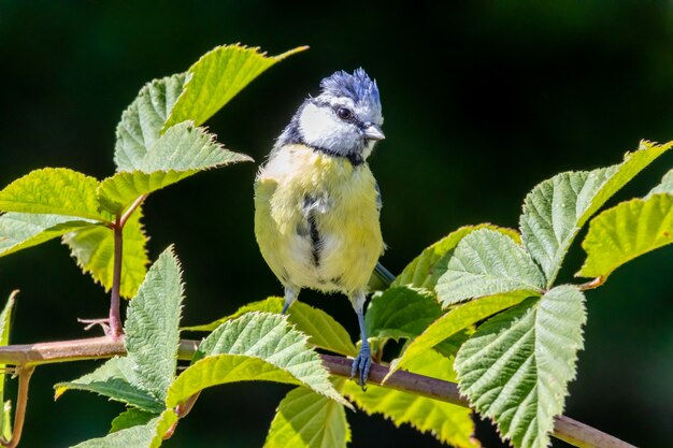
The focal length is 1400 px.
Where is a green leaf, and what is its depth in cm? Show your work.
Location: (253, 359)
Edge pixels: (173, 383), (317, 355)
Apparent size = sqrt((317 - 173)^2 + (383 - 355)^2) = 147 px
Physical size: about 4.9 cm
Distance = focal length * physical size / apparent size = 1400 * 4.9 / 147 = 46.7 cm
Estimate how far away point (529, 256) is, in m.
0.506
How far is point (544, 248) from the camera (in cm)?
50.9
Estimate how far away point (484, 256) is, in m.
0.514
